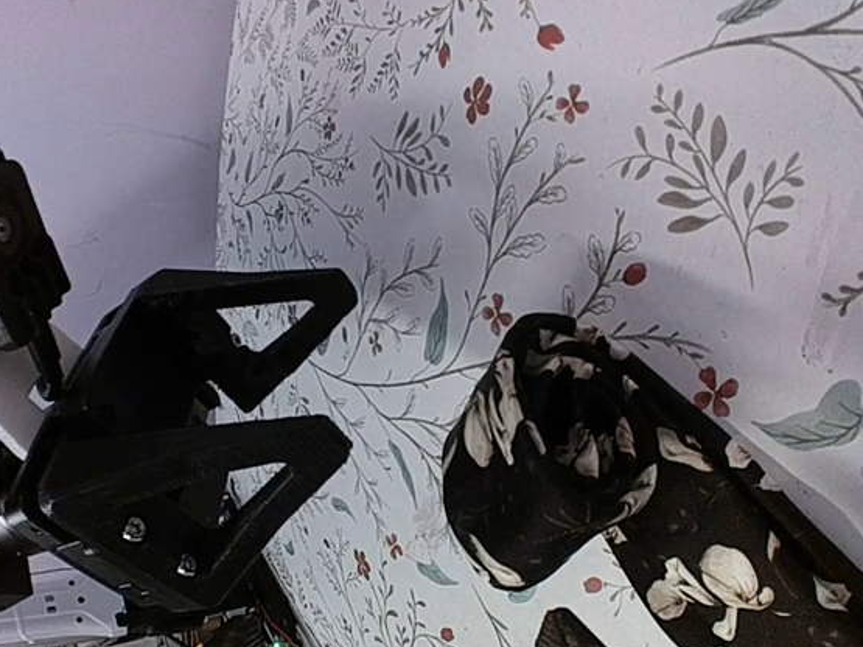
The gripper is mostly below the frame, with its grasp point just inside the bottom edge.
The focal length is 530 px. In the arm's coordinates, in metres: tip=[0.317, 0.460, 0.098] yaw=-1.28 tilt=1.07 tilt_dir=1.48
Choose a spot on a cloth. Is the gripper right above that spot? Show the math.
Cloth: at (593, 422)
Spot straight below the gripper: (544, 576)
Error right in the image ≈ -0.008 m, after correcting for the viewing angle (in raw pixels, the point is right of the landing spot)
Error up in the image ≈ 0.032 m
Image right, in the arm's axes = (cos(yaw), sin(yaw)) = (cos(-1.28), sin(-1.28)) = (0.287, -0.958)
Image up, in the arm's axes = (-sin(yaw), cos(yaw)) = (0.958, 0.287)
Move = error right · image right + error up · image up = -0.008 · (0.287, -0.958) + 0.032 · (0.958, 0.287) = (0.028, 0.017) m
New position = tip + move = (0.317, 0.460) + (0.028, 0.017) = (0.345, 0.477) m
Length of the move = √(0.028² + 0.017²) = 0.033 m
Lined up (within 0.02 m)? 0.033 ≥ 0.02, so no
